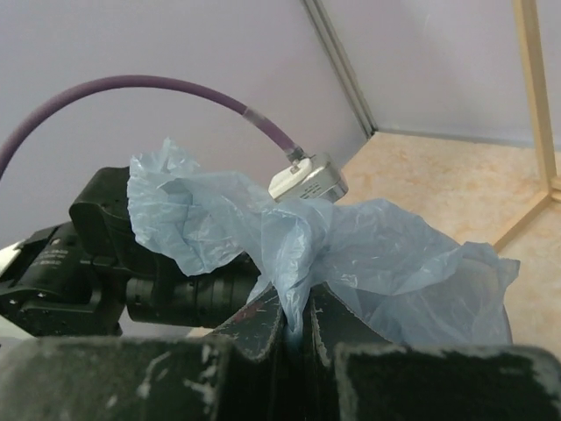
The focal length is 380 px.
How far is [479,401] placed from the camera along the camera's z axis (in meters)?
0.029

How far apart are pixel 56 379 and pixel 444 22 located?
2.543 feet

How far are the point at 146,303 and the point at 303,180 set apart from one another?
0.441 ft

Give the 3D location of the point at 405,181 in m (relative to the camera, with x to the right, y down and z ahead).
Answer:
(0.261, -0.061, 0.773)

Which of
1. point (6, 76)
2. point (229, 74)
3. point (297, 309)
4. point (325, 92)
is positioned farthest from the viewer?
point (325, 92)

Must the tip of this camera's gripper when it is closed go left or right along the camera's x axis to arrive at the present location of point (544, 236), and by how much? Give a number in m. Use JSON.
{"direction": "right", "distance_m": 0.384}

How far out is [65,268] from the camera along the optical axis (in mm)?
261

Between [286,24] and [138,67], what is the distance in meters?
0.330

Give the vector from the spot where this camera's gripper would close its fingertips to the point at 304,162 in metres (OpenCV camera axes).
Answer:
(0.008, -0.051, 0.086)

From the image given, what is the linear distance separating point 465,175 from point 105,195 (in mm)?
658

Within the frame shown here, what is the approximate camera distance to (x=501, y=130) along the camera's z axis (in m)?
0.715

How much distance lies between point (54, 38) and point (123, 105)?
0.442ft

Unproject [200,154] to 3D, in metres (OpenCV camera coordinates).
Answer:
(-0.161, -0.113, 0.788)

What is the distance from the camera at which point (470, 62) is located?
67.0cm

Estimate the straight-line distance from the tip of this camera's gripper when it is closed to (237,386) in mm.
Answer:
109

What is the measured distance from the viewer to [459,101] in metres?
0.746

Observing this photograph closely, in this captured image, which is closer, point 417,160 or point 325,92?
point 417,160

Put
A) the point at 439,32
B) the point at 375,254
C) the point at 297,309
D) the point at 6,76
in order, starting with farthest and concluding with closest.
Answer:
the point at 439,32, the point at 6,76, the point at 375,254, the point at 297,309

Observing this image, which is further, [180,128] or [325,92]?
[325,92]

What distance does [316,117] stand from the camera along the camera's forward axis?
920mm

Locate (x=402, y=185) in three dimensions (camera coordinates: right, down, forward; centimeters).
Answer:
(25.4, -5.2, 76.8)

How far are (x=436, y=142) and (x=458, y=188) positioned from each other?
16.7cm

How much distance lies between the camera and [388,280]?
12.7 cm

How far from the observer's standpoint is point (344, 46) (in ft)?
2.875

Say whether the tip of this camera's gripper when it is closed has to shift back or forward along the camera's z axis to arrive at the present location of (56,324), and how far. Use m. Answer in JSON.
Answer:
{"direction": "forward", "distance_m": 0.115}

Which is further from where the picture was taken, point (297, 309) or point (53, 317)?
point (53, 317)

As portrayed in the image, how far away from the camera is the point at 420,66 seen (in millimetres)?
759
